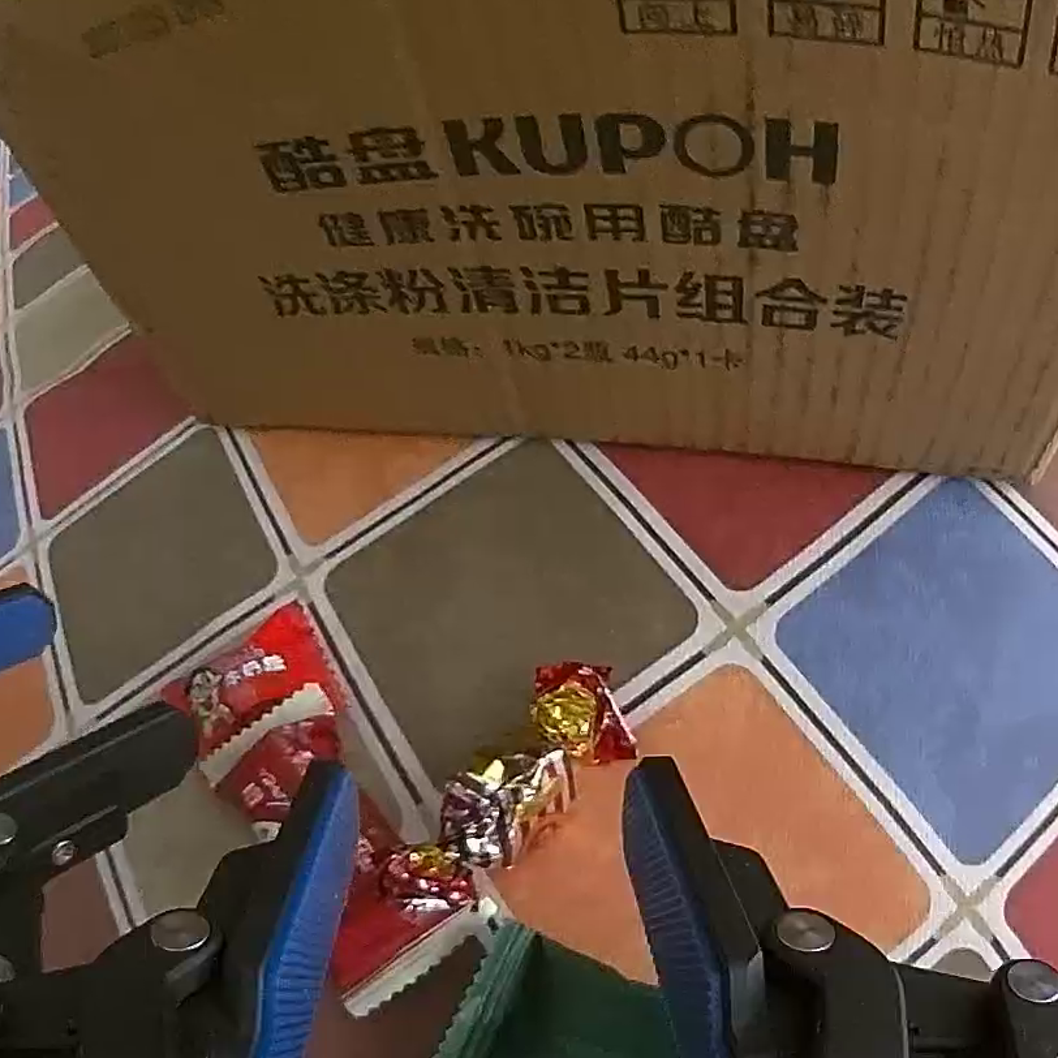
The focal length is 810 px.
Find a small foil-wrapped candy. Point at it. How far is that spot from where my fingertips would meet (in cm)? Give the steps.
Where the fingertips would meet: pixel (496, 783), depth ≈ 12.9 cm
Small foil-wrapped candy: pixel (576, 714), depth ≈ 15.2 cm
Ahead = object depth - fingertip depth = 15.2 - 12.9 = 2.3 cm
Right of the fingertips ≈ 1.6 cm
Down from the fingertips ≈ -0.7 cm
Total distance = √(ahead² + right² + down²) = √(2.3² + 1.6² + (-0.7)²) = 2.9 cm
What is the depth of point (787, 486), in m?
0.177
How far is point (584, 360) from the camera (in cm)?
16.5
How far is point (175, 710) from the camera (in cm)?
13.7
